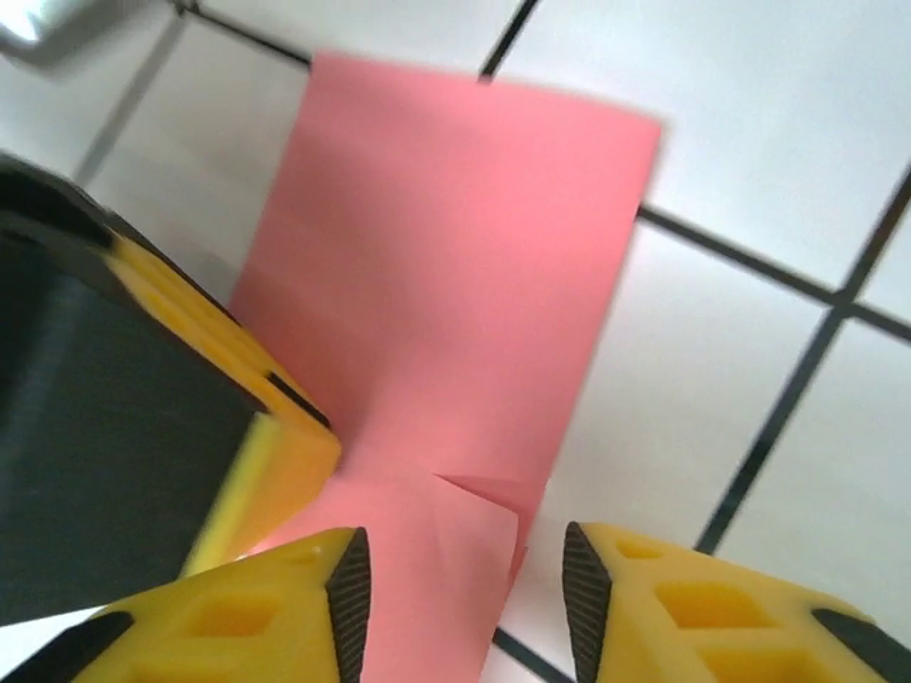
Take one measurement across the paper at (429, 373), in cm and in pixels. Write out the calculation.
Physical size ≈ 9.4 cm
Edge pixels: (232, 308), (570, 421)
Size in pixels = √((570 - 232)² + (421 - 308)²) = 356 px
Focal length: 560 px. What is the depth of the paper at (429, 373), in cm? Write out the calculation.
Depth = focal length · physical size / size in pixels = 560 · 9.4 / 356 = 14.8 cm
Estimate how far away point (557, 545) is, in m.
0.124
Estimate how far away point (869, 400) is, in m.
0.115
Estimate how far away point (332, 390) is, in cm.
14.2
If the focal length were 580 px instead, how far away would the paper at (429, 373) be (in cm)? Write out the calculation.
Depth = focal length · physical size / size in pixels = 580 · 9.4 / 356 = 15.3 cm
